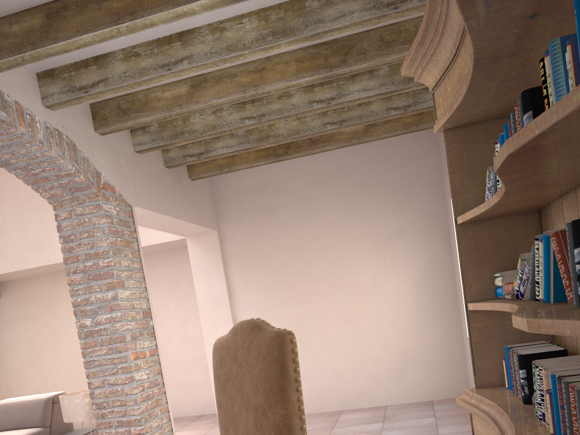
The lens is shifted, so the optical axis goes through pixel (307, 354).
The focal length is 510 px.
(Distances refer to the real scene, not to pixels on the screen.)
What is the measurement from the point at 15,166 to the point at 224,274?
2757 mm

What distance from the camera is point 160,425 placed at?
159 inches

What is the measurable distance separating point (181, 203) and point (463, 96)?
13.2 feet

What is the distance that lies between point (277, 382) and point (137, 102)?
285cm

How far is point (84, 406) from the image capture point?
157 inches

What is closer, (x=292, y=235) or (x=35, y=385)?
(x=292, y=235)

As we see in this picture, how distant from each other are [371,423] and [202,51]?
11.4ft

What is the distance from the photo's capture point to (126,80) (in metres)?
3.03

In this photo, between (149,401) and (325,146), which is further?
(325,146)

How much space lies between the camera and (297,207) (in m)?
5.70

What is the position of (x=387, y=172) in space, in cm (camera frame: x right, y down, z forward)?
(85, -194, 547)

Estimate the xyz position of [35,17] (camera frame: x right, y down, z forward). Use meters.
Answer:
(-1.34, -1.66, 2.53)

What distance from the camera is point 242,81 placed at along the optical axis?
343 cm

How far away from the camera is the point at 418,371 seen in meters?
5.67

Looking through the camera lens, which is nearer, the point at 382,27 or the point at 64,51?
the point at 64,51

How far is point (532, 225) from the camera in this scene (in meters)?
1.65

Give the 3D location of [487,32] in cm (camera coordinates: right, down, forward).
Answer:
(37, -66, 105)

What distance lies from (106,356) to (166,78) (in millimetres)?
1933

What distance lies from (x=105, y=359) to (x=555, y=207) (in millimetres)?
3247

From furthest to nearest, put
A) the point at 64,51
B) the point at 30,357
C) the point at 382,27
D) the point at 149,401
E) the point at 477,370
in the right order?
the point at 30,357, the point at 149,401, the point at 382,27, the point at 64,51, the point at 477,370

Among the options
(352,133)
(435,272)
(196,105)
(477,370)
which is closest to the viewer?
(477,370)

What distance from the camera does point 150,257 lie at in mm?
6845

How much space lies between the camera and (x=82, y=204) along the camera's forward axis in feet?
12.1
